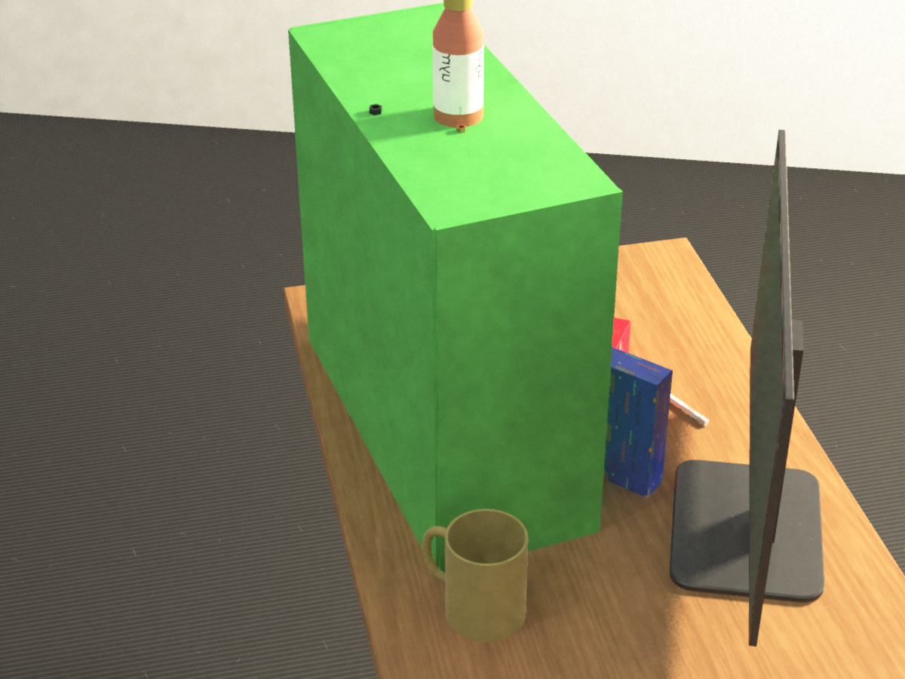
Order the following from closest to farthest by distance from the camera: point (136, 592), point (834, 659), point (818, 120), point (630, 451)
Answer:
point (834, 659)
point (630, 451)
point (136, 592)
point (818, 120)

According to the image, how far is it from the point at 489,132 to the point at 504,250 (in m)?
0.175

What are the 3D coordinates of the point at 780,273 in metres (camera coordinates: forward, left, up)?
(1.614, -0.329, 0.066)

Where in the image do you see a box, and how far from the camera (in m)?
(636,422), 1.858 m

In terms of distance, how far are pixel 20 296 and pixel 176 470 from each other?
2.587 feet

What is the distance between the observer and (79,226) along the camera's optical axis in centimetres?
411.2

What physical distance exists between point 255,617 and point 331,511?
319mm

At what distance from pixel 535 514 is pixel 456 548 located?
0.117 m

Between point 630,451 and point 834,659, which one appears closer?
point 834,659

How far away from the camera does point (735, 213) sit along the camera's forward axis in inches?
163.52

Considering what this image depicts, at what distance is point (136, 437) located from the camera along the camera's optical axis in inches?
134.68

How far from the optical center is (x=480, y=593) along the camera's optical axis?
168.1 centimetres

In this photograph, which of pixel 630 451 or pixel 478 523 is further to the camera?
pixel 630 451

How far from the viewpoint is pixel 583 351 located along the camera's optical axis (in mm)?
1697

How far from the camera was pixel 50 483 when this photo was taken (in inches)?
129.86

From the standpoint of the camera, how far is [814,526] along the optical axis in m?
1.854

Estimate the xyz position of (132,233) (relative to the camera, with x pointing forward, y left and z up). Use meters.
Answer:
(4.084, 0.810, 0.268)

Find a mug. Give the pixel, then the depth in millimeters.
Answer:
(478, 587), 1676 millimeters

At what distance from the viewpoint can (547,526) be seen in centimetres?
182.4
